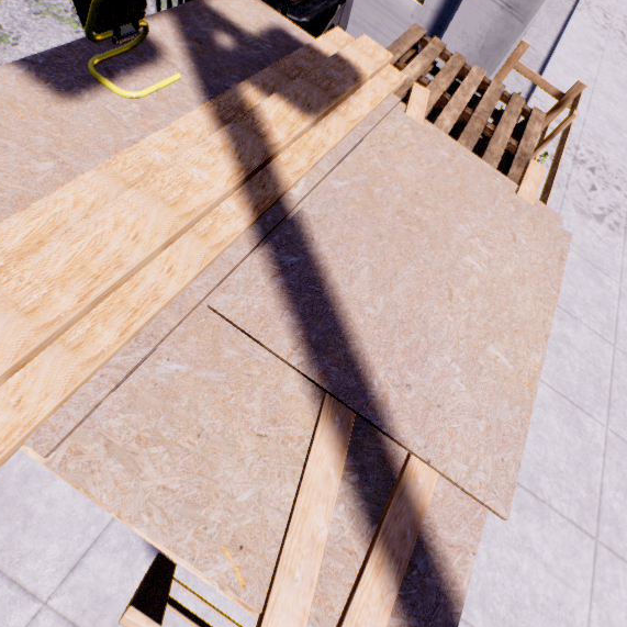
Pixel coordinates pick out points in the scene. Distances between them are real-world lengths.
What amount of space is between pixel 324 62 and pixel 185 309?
1979 mm

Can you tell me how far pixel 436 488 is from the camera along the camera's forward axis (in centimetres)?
144

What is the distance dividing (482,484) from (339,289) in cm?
103

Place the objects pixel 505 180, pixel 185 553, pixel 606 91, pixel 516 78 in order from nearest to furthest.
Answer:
pixel 185 553, pixel 505 180, pixel 516 78, pixel 606 91

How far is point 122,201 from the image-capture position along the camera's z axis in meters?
1.47

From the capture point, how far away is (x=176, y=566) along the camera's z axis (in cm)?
235

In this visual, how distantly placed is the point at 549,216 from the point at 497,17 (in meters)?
3.91

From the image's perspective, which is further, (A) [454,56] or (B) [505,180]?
(A) [454,56]

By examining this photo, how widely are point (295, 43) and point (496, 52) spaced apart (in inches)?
156

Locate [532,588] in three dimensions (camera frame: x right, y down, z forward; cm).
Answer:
(187, 234, 297)

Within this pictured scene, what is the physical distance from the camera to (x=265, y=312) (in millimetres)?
1491

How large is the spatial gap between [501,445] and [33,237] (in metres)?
2.11

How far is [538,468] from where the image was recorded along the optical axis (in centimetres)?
348

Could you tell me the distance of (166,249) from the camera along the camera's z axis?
1509 millimetres

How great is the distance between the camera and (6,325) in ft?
3.81

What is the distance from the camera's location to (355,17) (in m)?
5.65

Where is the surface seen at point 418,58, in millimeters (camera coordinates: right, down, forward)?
(1183, -2853, 3908)

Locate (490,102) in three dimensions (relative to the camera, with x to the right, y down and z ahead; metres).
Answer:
(2.02, -2.41, 3.97)

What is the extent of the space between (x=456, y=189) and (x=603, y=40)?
13.2 m

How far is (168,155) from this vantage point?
1724mm

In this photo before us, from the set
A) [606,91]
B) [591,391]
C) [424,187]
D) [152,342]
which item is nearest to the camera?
[152,342]

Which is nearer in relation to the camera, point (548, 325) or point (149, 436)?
point (149, 436)

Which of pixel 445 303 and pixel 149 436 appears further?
pixel 445 303
